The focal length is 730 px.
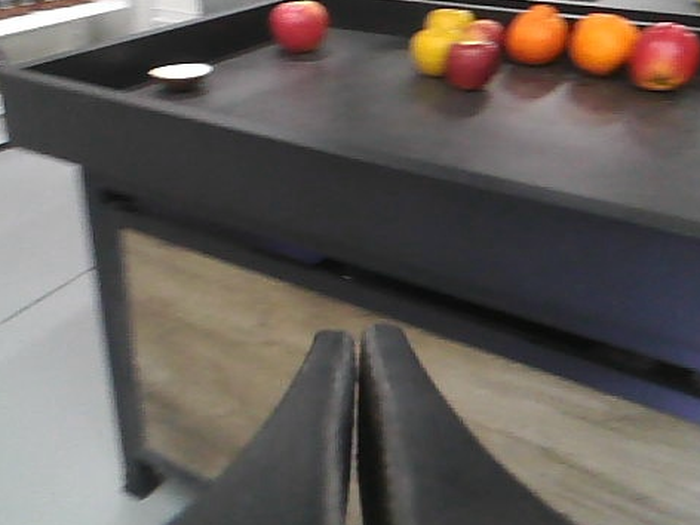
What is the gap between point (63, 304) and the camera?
1836mm

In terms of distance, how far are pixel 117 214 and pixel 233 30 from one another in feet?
1.389

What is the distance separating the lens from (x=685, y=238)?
54.9 centimetres

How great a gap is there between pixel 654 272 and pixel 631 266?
1.8 centimetres

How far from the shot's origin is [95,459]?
4.605ft

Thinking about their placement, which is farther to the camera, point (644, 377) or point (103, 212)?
point (103, 212)

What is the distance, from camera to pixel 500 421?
81.5cm

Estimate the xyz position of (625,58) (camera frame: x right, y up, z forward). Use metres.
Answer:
(0.420, 0.311, 1.098)

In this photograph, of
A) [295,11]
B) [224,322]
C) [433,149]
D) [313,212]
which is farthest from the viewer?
[295,11]

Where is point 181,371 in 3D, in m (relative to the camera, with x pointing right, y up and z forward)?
(-0.248, -0.160, 1.107)

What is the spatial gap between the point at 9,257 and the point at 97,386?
2.230 feet

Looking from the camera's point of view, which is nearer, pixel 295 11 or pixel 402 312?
pixel 402 312

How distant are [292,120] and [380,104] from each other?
0.454 feet

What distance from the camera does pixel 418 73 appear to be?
3.816ft

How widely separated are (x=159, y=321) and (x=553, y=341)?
1.949 ft

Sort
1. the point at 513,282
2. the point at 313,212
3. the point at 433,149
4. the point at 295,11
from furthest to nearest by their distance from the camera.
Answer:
the point at 295,11 > the point at 433,149 > the point at 313,212 > the point at 513,282

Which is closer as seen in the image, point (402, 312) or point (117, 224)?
point (402, 312)

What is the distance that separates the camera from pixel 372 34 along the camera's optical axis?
54.75 inches

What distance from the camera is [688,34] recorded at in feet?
3.382

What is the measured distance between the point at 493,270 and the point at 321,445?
58.6 cm

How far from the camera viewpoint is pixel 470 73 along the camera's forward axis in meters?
1.055

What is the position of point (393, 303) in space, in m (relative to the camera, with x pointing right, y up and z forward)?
(0.048, -0.045, 0.821)

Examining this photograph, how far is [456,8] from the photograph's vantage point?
1.304 m
